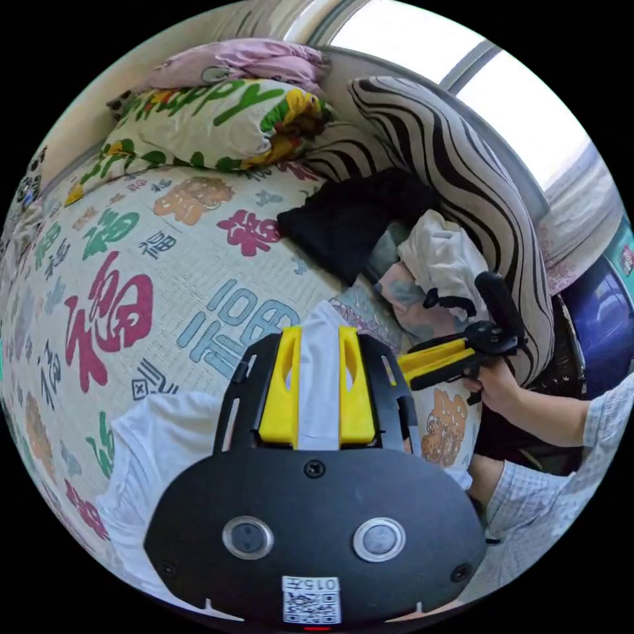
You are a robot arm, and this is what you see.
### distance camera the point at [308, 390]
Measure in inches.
The depth is 8.5 in.

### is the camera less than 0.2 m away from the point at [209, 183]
No

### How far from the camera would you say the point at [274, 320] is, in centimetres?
24.4 cm, roughly.

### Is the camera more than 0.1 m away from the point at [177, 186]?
Yes

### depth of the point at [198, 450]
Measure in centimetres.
It's 14.2 cm away.

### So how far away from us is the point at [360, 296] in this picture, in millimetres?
I'd say 324 mm.

